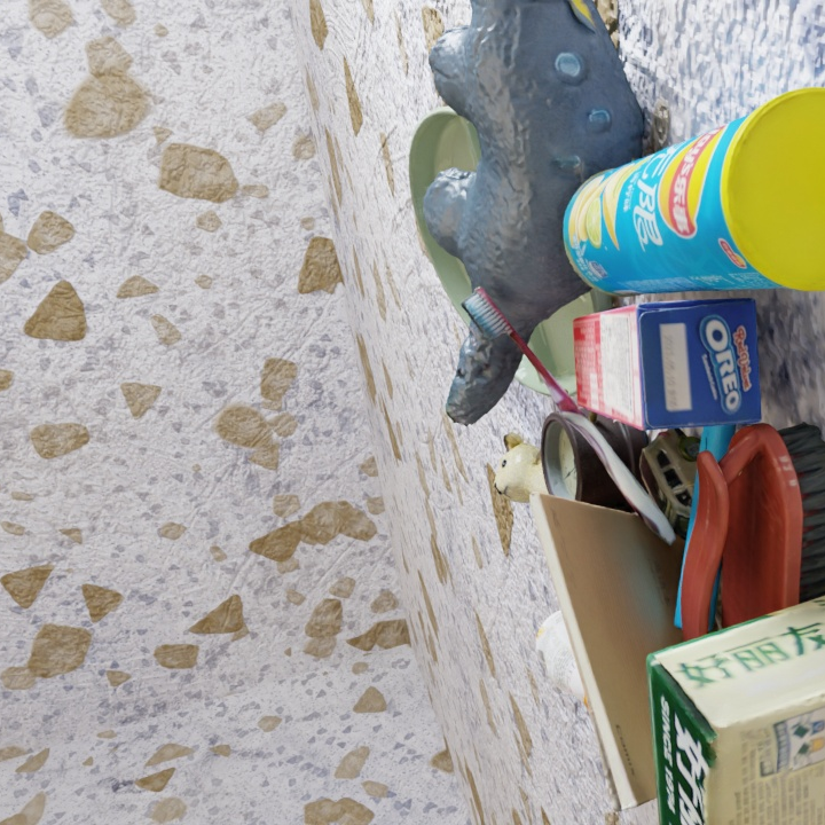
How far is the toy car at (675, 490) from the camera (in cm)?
61.5
